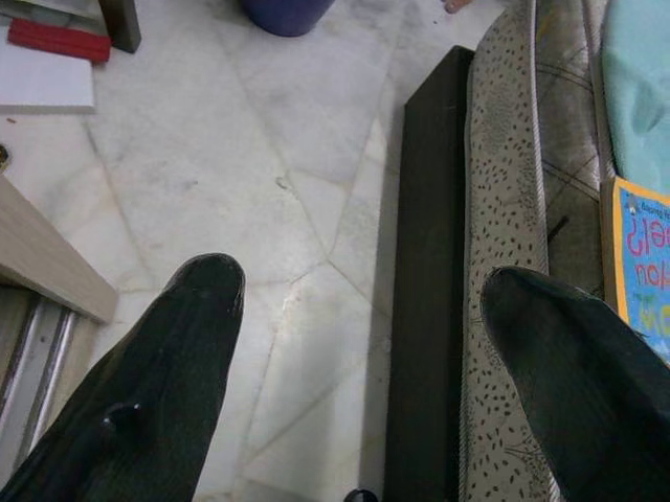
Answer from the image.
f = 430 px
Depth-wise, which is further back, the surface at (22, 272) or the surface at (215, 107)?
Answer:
My answer is the surface at (215, 107).
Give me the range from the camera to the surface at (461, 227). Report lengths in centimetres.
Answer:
It's about 64.0 cm away.
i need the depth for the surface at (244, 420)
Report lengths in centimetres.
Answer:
Close to 67.2 cm.
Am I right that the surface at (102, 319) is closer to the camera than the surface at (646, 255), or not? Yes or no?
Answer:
no
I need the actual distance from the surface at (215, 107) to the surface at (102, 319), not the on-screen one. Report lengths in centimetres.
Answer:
Best guess: 43.7 cm.
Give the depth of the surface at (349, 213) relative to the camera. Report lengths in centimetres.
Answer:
It's 83.2 cm away.
